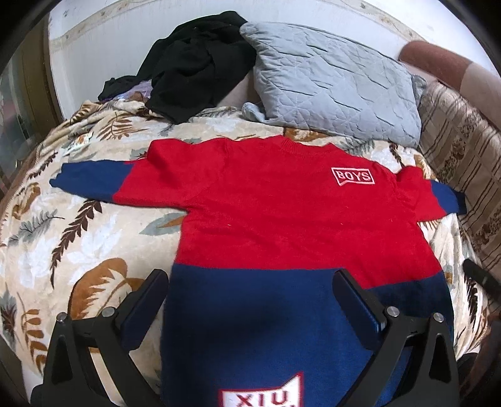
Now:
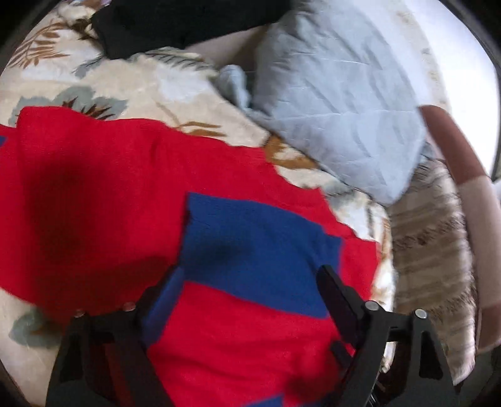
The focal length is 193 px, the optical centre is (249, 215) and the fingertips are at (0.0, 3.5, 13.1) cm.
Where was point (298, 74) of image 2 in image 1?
[278, 88]
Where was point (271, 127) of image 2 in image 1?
[282, 123]
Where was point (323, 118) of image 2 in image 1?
[307, 102]
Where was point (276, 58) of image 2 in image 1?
[264, 86]
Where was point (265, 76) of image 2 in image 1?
[265, 99]
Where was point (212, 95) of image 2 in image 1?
[243, 122]
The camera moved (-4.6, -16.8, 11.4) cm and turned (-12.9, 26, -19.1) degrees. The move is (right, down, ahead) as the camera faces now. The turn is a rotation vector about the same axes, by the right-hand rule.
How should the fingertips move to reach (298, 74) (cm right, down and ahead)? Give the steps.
In image 1: (278, 88)
Lens distortion: too large to triangulate
Estimated depth ≈ 19.6 cm
Right of the camera ≈ 6.3 cm
Down from the camera ≈ -18.3 cm
Offset = (right, down, depth) − fingertips = (6.3, -18.3, 19.6) − (0.0, 3.5, 13.1) = (6.3, -21.8, 6.5) cm
Between the fingers? no
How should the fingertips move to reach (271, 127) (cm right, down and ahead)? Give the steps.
In image 1: (282, 123)
Lens distortion: too large to triangulate
Estimated depth ≈ 24.1 cm
Right of the camera ≈ 3.0 cm
Down from the camera ≈ -12.0 cm
Offset = (right, down, depth) − fingertips = (3.0, -12.0, 24.1) − (0.0, 3.5, 13.1) = (3.0, -15.5, 11.0) cm
Between the fingers? no
